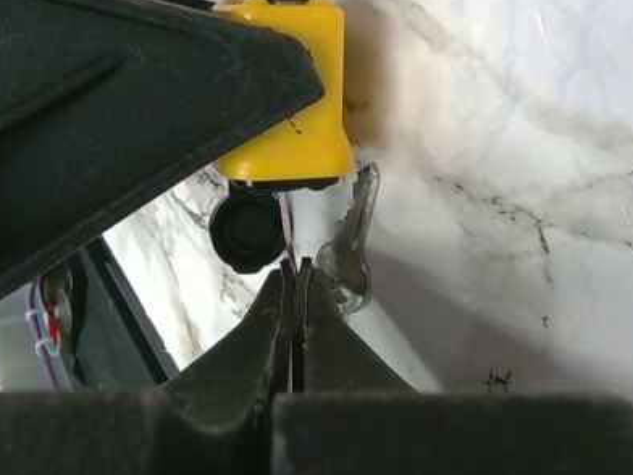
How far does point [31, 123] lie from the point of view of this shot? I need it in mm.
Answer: Around 107 mm.
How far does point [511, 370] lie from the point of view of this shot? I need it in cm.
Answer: Close to 12.4 cm.
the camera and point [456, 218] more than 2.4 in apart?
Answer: yes
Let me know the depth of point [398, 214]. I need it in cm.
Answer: I'd say 14.4 cm.
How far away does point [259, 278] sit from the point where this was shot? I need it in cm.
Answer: Close to 20.5 cm.
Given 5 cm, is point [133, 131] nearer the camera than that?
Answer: no
